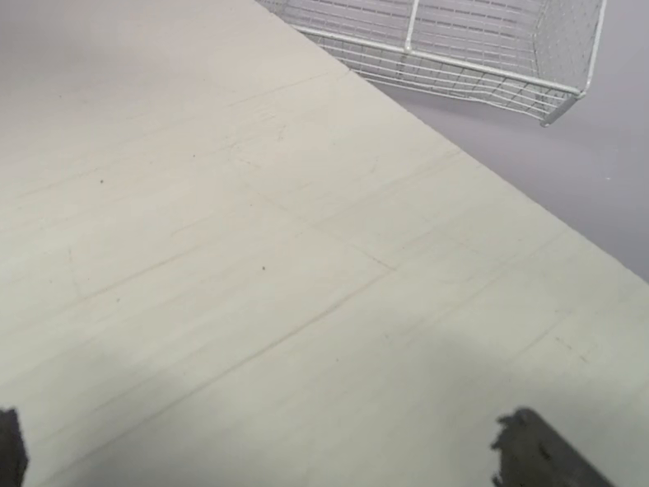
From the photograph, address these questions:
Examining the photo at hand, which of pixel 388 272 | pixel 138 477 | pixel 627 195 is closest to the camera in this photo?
pixel 138 477

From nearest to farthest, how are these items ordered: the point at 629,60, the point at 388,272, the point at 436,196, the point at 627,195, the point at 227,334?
the point at 227,334, the point at 388,272, the point at 436,196, the point at 629,60, the point at 627,195

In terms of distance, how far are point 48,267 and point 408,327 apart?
0.316 feet

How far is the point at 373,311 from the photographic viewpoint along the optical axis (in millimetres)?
153

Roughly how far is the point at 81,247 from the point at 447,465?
0.10 metres

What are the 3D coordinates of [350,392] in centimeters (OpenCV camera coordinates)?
(0.5, 3.0, 13.7)

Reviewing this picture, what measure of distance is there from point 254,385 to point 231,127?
3.76 inches

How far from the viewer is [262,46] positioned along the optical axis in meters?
0.24

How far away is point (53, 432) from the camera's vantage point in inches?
4.67

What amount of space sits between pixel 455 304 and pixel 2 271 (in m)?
0.12

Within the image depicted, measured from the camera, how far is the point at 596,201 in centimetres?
58.4

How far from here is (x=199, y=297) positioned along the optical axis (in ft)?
0.48

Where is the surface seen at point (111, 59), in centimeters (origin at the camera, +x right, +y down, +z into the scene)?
(-9.0, -7.2, 21.7)

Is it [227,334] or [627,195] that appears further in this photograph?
[627,195]

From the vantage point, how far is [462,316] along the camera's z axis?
157 mm

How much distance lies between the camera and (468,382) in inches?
5.68

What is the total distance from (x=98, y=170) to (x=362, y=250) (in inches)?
3.43

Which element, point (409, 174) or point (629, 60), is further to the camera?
point (629, 60)

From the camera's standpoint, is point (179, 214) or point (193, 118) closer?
point (179, 214)

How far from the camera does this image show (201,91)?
211 millimetres

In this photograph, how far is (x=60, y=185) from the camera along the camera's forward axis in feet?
0.54

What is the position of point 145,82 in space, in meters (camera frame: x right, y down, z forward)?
(-0.072, -0.060, 0.209)

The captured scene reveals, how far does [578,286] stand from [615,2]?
0.39 meters
